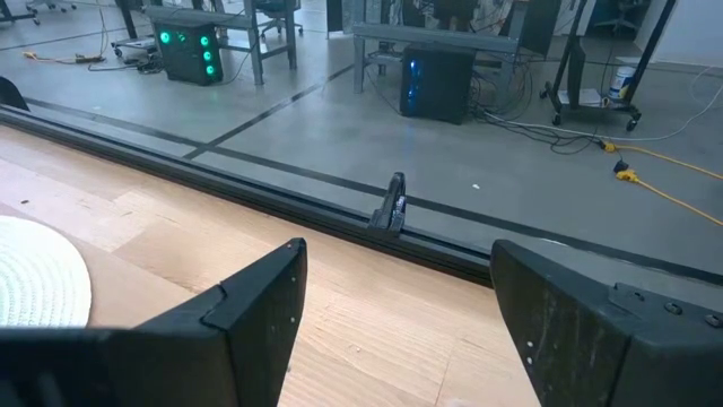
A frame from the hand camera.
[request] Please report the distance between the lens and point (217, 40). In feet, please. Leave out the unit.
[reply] 10.0
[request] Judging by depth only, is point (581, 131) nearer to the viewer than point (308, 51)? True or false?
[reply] True
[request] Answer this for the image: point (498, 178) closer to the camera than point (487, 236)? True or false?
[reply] False
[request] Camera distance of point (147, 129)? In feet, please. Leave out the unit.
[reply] 7.6
